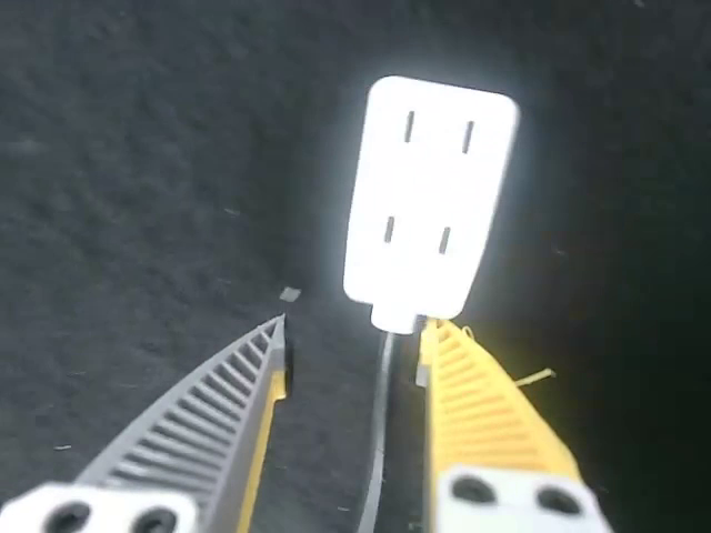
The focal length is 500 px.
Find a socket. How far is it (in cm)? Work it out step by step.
Location: (428, 194)
Opposite edges: (404, 334), (447, 84)
Apparent size = √((447 - 404)² + (334 - 84)²) = 254 px
Physical size ≈ 5.6 cm
Depth = focal length · physical size / apparent size = 500 · 5.6 / 254 = 11.0 cm
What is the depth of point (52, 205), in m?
0.14
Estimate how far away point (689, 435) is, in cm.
12.8
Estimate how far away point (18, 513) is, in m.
0.07
